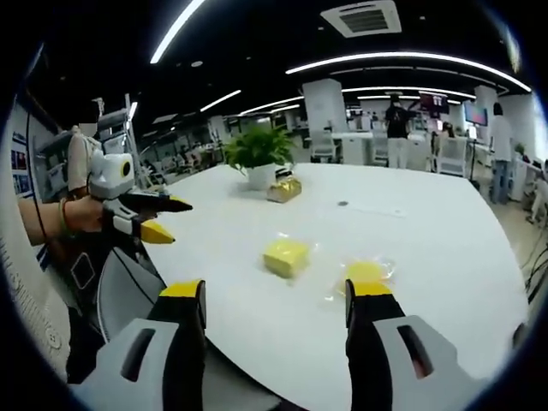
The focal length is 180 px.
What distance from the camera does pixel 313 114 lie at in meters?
5.019

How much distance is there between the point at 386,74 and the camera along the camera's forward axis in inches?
146.83

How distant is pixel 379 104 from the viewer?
4.301 m

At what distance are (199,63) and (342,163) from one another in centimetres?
368.3

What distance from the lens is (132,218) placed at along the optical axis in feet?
0.648

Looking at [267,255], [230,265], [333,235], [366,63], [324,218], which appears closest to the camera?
[267,255]

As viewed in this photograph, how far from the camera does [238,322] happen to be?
282 millimetres

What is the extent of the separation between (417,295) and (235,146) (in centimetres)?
91.7

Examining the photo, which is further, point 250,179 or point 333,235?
point 250,179

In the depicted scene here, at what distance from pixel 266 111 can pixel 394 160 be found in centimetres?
413.2

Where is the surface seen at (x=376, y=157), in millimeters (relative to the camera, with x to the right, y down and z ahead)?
(1814, -814, 2817)

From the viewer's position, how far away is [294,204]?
0.722 meters

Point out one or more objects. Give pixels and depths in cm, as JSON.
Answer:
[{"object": "square block", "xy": [286, 256], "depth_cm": 38.6}, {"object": "round block", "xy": [366, 272], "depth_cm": 29.2}]

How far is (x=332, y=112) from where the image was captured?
15.812 ft

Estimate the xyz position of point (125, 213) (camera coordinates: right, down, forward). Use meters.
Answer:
(-0.218, 0.015, 0.196)

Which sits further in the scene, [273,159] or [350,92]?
[350,92]

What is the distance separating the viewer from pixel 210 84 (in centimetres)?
379.4

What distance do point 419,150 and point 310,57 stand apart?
3.107 m
